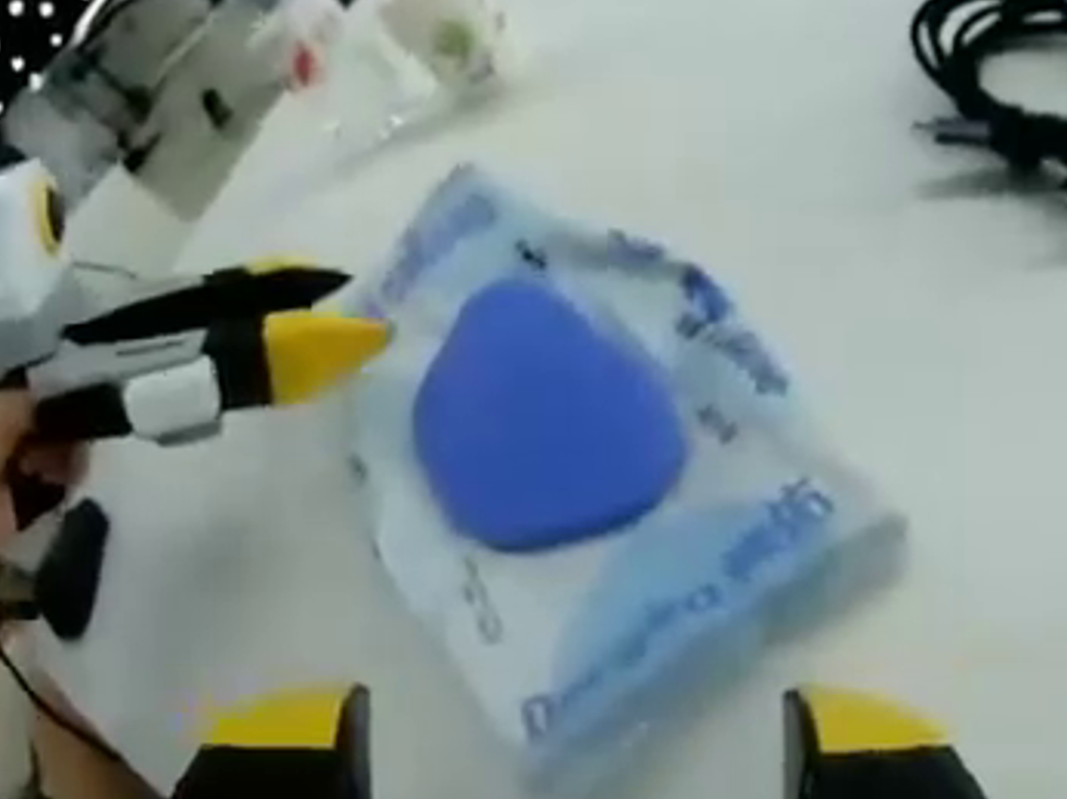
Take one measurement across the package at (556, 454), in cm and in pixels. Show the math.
Actual size ≈ 13.1 cm
Edge pixels: (389, 572), (748, 320)
Size in the image = √((748 − 389)² + (572 − 320)²) = 439 px
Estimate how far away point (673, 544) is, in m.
0.16
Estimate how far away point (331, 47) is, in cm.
33.0
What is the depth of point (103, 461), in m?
0.41
